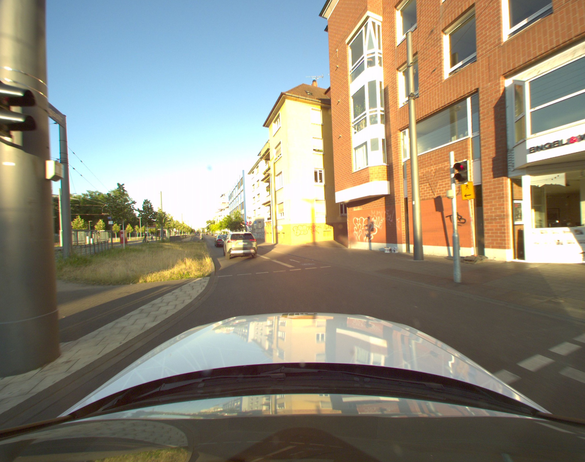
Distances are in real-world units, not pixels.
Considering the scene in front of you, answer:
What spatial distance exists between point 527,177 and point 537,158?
7.72 ft

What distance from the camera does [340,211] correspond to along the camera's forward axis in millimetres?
28801

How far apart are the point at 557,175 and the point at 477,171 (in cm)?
266

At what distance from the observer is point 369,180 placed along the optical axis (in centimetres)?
1248

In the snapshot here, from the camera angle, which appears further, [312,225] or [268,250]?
[312,225]

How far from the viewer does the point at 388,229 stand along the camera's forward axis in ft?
41.6

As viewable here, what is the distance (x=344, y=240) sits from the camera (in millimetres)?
21829

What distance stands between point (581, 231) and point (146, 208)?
36.0 metres

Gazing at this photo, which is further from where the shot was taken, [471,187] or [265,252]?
[265,252]

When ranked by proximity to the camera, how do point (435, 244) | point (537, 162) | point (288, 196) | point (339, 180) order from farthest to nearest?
point (288, 196)
point (339, 180)
point (435, 244)
point (537, 162)

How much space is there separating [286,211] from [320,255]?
36.9 feet

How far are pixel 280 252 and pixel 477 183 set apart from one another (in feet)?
38.2

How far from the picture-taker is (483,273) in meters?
6.36

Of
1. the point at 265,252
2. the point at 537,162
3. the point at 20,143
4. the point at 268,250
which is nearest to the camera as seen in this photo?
the point at 20,143

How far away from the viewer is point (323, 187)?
936 inches

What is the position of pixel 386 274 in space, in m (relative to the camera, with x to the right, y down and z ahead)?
(2.96, 1.46, 7.20)

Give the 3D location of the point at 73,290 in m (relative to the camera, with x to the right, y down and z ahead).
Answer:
(-6.34, 1.71, 6.23)

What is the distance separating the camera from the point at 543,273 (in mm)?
5912

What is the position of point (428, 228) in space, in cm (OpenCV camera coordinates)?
(627, -7, 1041)

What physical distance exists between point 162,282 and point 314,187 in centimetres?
1841

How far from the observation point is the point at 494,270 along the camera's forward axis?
21.4 feet

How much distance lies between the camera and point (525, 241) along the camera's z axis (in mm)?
7445

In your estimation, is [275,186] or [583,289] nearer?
[583,289]
